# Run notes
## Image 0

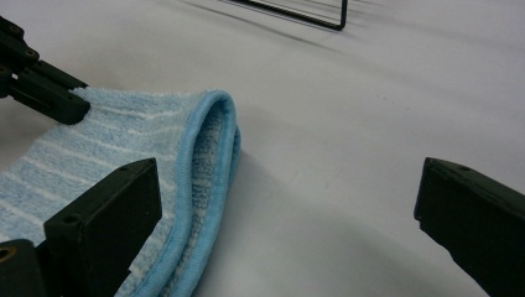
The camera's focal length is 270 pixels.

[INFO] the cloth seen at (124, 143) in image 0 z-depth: 16.6 centimetres
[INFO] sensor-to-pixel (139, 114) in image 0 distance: 16.9 centimetres
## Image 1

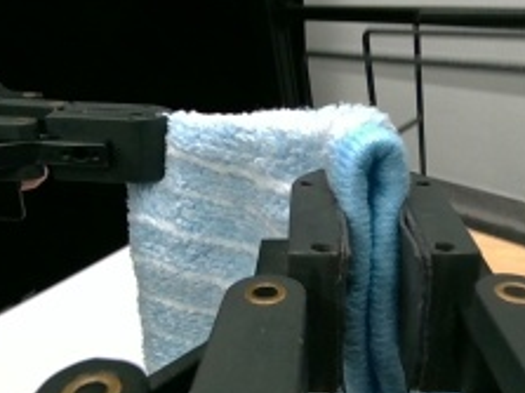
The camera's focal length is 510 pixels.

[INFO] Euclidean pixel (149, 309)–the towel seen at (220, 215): 5.1 centimetres
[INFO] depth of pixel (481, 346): 6.4 centimetres
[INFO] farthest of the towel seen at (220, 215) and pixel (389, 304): the towel seen at (220, 215)
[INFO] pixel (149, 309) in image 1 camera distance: 19.8 centimetres
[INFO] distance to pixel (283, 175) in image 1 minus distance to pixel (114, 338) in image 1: -35.0 centimetres
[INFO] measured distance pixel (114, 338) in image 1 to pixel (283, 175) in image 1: 40.3 centimetres
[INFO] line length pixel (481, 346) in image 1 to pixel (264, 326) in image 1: 2.8 centimetres
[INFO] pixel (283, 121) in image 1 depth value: 15.0 centimetres
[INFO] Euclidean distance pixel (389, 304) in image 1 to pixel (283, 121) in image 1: 7.4 centimetres
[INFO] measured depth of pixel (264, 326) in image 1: 6.3 centimetres
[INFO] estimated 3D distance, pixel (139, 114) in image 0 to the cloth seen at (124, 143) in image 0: 2.0 centimetres
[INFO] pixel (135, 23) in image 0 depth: 29.8 centimetres
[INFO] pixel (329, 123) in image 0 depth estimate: 17.1 centimetres
